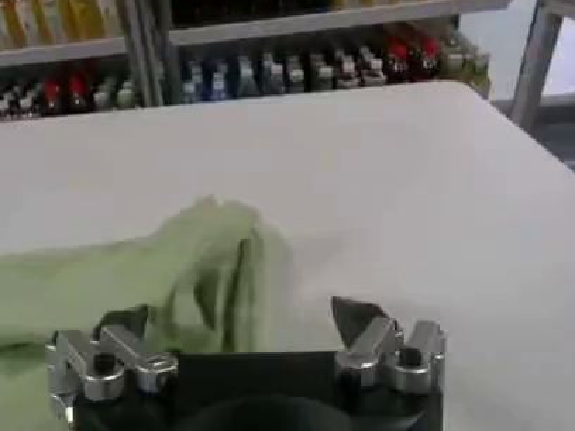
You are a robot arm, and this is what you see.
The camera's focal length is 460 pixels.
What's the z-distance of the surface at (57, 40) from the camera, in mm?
1137 mm.

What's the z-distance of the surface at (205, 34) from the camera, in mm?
1168 mm.

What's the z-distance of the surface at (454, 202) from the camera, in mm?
377 mm.

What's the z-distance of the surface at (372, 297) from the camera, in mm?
298 mm.

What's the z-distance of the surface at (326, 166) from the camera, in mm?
430 mm.

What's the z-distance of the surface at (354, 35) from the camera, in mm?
1447 mm.

